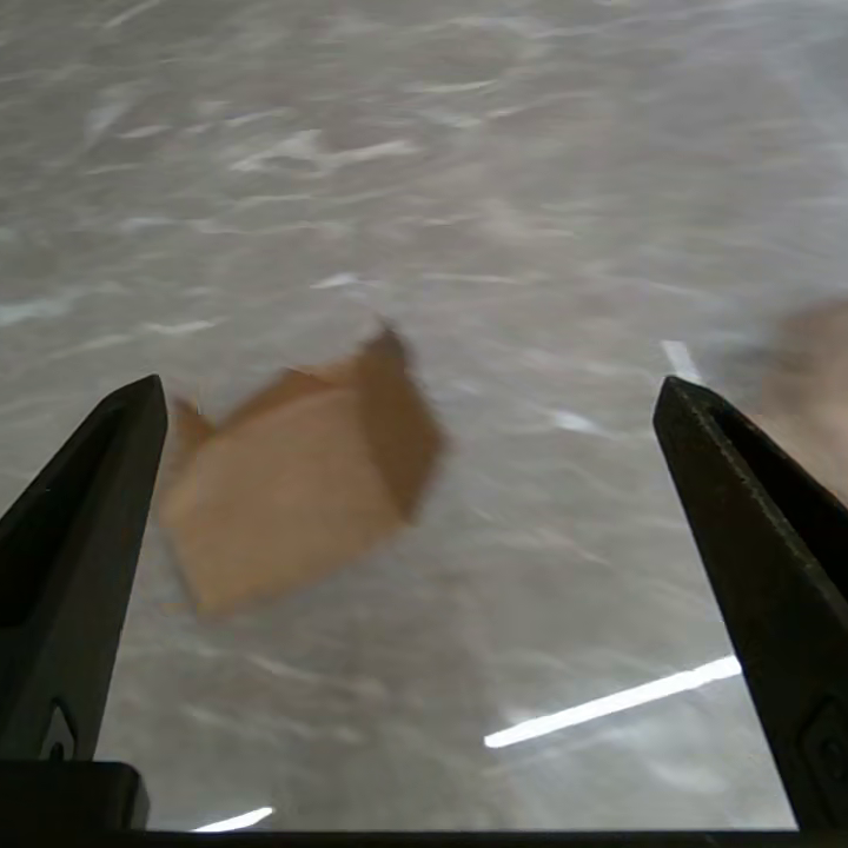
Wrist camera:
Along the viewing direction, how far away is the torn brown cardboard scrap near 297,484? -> 28.6 cm.
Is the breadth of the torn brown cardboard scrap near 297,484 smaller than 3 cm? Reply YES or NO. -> NO.
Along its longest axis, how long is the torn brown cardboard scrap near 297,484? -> 10.9 cm.
